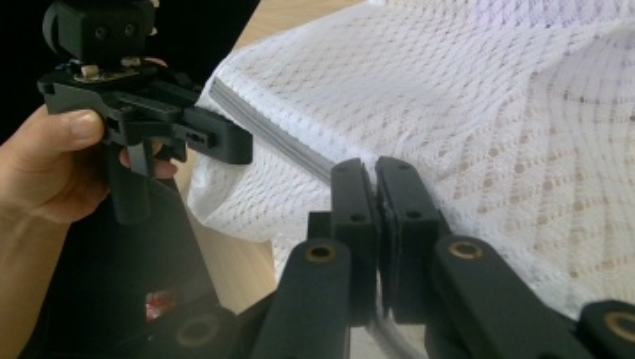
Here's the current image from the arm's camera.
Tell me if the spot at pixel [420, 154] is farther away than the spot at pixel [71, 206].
No
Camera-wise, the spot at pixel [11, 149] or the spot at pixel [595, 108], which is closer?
spot at pixel [595, 108]
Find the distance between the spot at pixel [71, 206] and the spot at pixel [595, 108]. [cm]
28.0
